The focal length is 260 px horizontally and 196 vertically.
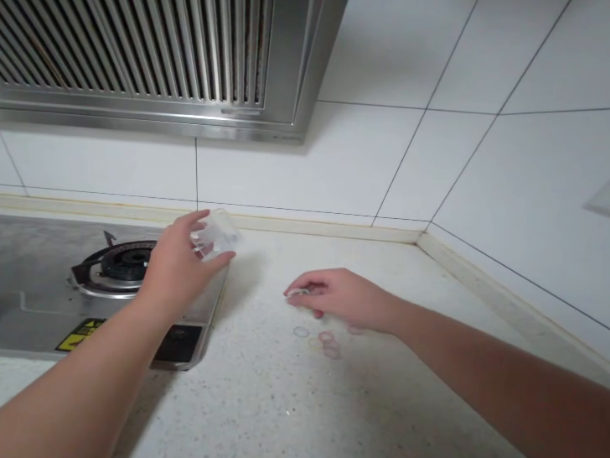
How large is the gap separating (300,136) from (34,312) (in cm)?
58.0

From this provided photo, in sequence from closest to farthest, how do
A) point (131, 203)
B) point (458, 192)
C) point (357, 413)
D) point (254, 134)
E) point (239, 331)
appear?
point (357, 413)
point (239, 331)
point (254, 134)
point (131, 203)
point (458, 192)

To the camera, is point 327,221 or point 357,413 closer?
point 357,413

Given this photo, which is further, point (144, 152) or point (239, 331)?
point (144, 152)

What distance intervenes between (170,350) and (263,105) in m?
0.53

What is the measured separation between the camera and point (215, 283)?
413mm

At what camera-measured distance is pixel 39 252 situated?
0.41 metres

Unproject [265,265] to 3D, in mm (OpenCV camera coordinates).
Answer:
(-79, 94, 502)

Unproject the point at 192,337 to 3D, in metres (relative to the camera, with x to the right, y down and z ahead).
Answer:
(-0.138, 0.178, 0.294)

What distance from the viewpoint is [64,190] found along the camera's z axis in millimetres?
577

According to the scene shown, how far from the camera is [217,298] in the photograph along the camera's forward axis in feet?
1.27

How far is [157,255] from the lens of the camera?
0.25 metres

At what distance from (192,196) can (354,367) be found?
56.2 centimetres

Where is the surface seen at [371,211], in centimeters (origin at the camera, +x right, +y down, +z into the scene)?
(15.8, -5.7, 70.6)

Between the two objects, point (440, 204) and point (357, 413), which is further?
point (440, 204)

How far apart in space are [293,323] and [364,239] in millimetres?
395

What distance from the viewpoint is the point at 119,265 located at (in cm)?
38.9

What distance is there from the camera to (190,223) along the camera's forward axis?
265 millimetres

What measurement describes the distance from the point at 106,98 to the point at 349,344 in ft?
2.25

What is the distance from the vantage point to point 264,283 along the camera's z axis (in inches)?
17.57

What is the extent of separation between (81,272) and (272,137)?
0.47 metres

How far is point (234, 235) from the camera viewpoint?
576 mm

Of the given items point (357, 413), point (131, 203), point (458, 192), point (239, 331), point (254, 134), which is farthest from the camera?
point (458, 192)
